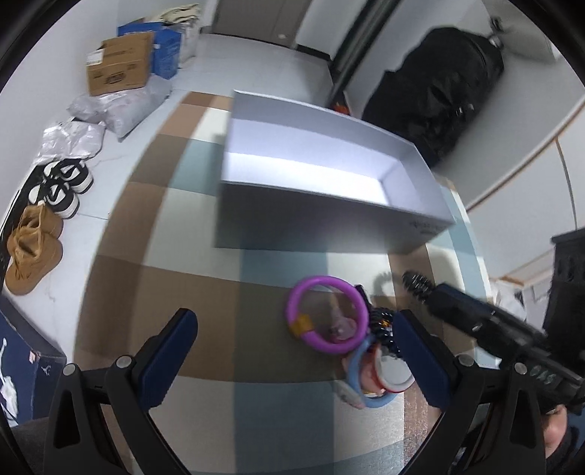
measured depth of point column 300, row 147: 19.7 cm
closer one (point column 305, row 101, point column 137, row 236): Point column 137, row 236
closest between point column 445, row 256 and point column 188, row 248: Point column 188, row 248
